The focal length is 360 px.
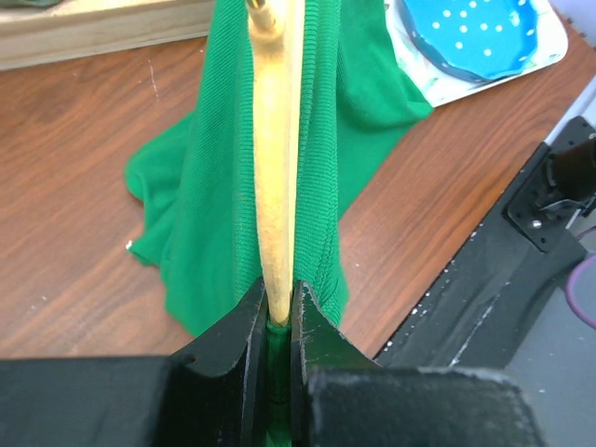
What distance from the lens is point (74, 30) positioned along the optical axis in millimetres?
305

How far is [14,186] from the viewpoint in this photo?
0.297 m

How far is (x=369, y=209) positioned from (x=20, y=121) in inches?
12.85

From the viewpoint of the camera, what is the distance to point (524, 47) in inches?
18.02

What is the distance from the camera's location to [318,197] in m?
0.161

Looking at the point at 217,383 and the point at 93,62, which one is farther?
the point at 93,62

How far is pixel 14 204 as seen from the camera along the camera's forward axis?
294 mm

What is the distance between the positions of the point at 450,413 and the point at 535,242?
451 millimetres

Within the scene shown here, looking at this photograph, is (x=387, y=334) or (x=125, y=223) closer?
(x=125, y=223)

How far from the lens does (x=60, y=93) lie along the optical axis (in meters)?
0.323

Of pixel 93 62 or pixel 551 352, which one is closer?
pixel 93 62

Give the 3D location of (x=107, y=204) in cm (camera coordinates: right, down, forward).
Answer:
(-17.0, -1.9, 31.2)

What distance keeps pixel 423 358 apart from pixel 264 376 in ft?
0.974

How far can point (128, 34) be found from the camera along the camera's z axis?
332 millimetres

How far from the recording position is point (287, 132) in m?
0.077

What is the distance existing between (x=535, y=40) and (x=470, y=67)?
0.104 metres

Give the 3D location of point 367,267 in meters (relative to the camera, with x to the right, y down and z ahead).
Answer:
(0.063, 0.041, 0.360)
